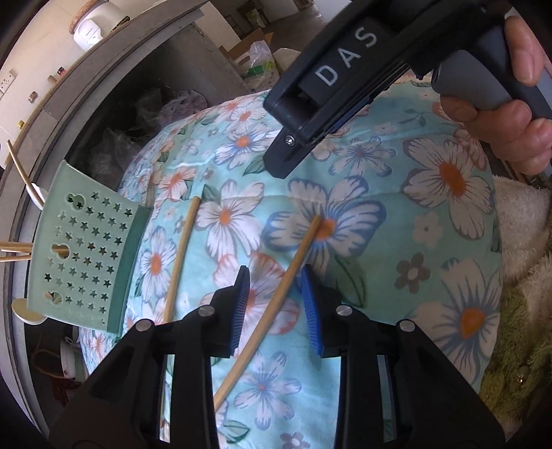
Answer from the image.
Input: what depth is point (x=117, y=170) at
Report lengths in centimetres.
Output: 47.2 cm.
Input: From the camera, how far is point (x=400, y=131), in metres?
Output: 0.124 m.
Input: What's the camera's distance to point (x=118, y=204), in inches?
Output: 7.9 in.
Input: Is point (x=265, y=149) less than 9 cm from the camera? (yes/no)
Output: No.
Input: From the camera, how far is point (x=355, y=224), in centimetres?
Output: 11.2 cm.
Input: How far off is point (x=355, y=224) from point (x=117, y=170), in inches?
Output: 25.1 in.
